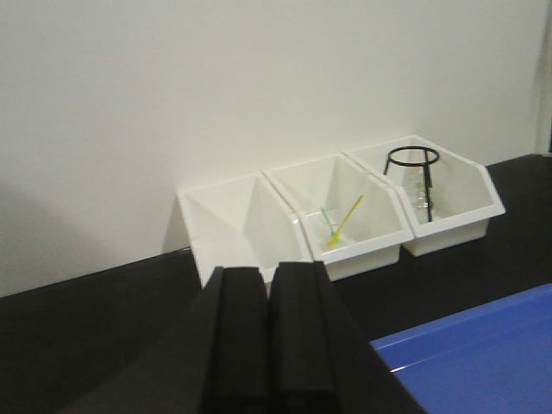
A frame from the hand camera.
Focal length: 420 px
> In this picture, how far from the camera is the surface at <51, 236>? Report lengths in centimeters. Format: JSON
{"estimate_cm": 69.4}
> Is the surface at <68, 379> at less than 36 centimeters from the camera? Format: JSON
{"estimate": false}
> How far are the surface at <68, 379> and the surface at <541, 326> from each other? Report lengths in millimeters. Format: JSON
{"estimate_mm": 581}
